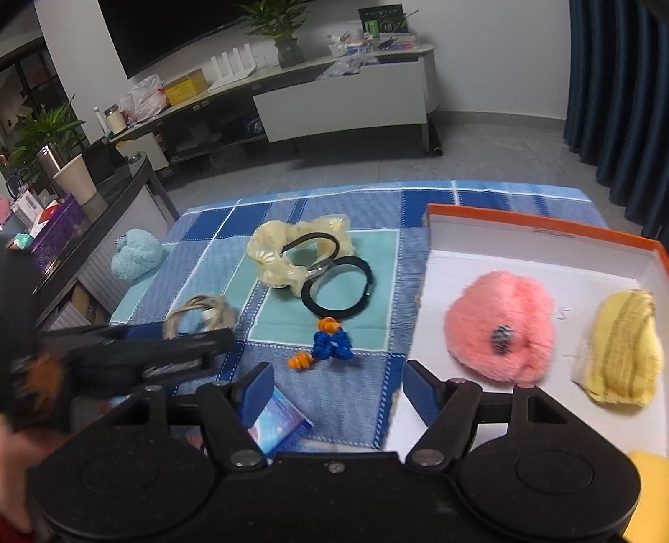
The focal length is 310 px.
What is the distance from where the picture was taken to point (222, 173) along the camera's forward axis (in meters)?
1.44

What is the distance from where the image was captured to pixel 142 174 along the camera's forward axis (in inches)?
21.17

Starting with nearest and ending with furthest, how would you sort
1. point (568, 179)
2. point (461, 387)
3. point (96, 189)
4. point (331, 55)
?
point (461, 387)
point (96, 189)
point (568, 179)
point (331, 55)

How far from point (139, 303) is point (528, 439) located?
0.38 meters

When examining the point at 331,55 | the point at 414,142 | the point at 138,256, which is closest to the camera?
the point at 138,256

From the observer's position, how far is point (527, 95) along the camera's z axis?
1.08 meters

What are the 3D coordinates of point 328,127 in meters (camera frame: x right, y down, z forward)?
(-0.029, -0.599, 1.016)

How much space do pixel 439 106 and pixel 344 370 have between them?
1.53 metres

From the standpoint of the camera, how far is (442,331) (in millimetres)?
214

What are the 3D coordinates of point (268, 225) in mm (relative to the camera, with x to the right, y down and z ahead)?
(-59, -58, 262)

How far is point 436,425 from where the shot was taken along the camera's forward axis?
6.8 cm

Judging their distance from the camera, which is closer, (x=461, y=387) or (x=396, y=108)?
(x=461, y=387)

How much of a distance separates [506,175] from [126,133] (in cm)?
178.0

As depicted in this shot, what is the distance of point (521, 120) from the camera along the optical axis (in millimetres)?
1199

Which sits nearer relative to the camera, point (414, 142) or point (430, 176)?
point (430, 176)

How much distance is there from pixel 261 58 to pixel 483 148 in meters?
1.11

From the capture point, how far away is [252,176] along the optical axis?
1.33m

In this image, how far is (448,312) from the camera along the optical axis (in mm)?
194

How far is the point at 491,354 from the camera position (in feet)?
0.53

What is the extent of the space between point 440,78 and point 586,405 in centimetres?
152.1

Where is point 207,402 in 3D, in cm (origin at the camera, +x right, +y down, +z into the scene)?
(-3.7, 3.1, 7.9)

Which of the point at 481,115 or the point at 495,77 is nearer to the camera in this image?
the point at 495,77

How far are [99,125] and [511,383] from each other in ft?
7.33
